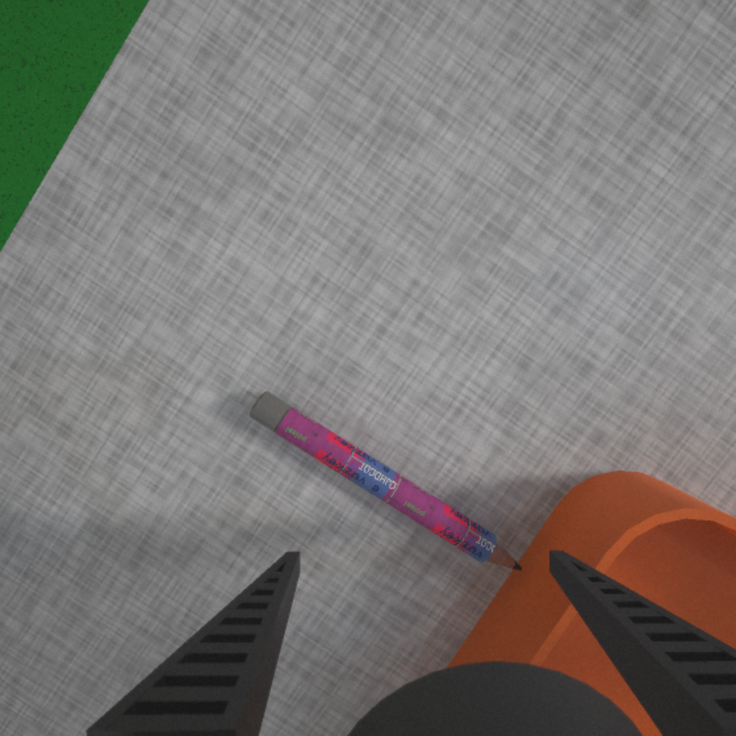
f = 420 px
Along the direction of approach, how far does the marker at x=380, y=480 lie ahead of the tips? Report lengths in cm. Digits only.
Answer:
3.0
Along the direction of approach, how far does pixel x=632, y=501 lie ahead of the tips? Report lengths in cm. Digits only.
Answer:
1.2
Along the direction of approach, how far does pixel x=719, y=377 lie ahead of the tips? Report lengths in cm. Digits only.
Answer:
4.1
